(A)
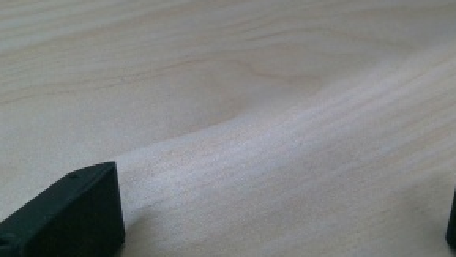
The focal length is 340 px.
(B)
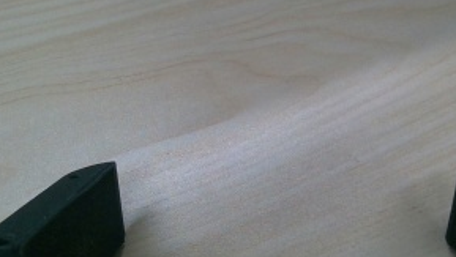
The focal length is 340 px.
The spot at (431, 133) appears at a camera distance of 15.8 cm.
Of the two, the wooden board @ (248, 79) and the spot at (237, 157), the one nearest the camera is the spot at (237, 157).
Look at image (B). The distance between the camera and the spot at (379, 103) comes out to 17.0 cm.
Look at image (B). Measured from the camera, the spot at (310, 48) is 19.2 cm away.
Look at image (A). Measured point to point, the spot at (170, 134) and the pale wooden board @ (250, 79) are 5.1 cm apart.
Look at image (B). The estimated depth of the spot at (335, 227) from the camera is 13.7 cm.
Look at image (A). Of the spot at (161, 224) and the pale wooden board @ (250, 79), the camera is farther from the pale wooden board @ (250, 79).
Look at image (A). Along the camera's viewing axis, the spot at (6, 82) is 19.1 cm out.
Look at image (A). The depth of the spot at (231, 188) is 15.0 cm.
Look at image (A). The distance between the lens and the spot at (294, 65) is 18.5 cm.
